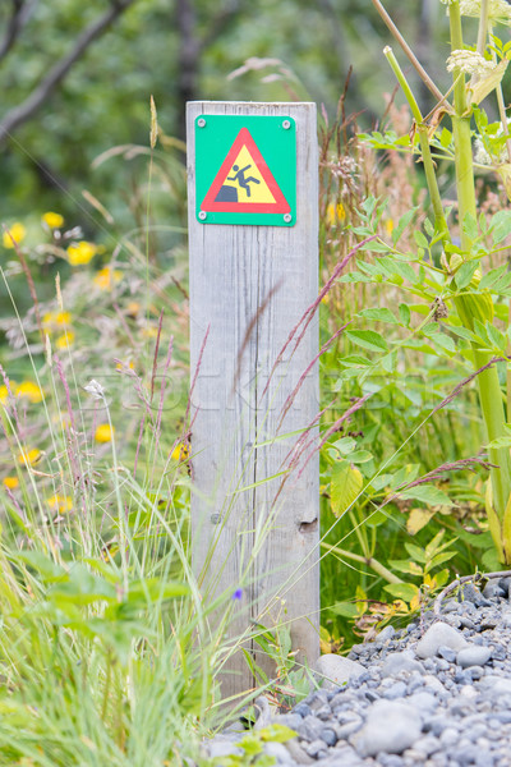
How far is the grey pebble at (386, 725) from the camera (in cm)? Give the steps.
Edge pixels: (351, 737), (420, 737)
Physical size ≈ 6.7 cm
Size in pixels = 420 − 351 = 69 px
Focal length ≈ 1920 px
Distance = focal length × physical size / size in pixels = 1920 × 6.7 / 69 = 186.4 cm
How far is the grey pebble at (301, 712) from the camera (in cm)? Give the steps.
Edge pixels: (295, 715), (310, 707)
Physical size ≈ 1.8 cm
Size in pixels = √((310 − 295)² + (715 − 707)²) = 17 px
Distance = focal length × physical size / size in pixels = 1920 × 1.8 / 17 = 203.3 cm
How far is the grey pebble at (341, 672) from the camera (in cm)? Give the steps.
Edge pixels: (316, 670), (366, 670)
Physical size ≈ 5.4 cm
Size in pixels = 366 − 316 = 50 px
Distance = focal length × physical size / size in pixels = 1920 × 5.4 / 50 = 207.4 cm
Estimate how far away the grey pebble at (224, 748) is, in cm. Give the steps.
Edge pixels: (207, 746), (240, 740)
Physical size ≈ 3.4 cm
Size in pixels = √((240 − 207)² + (746 − 740)²) = 34 px
Distance = focal length × physical size / size in pixels = 1920 × 3.4 / 34 = 192.0 cm
